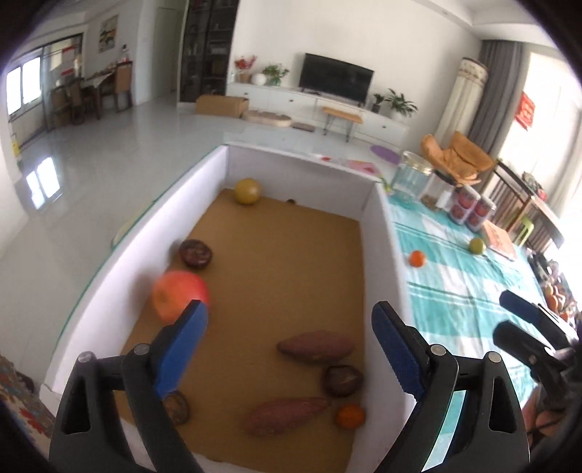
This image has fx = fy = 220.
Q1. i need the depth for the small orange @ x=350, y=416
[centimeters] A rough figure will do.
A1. 17

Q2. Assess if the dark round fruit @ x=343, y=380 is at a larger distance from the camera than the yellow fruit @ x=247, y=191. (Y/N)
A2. N

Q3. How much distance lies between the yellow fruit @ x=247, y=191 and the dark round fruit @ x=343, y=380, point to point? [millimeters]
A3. 331

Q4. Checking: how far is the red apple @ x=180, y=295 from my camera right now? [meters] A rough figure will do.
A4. 0.21

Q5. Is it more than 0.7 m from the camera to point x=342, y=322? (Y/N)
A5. N

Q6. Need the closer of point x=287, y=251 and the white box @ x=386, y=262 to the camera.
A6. white box @ x=386, y=262

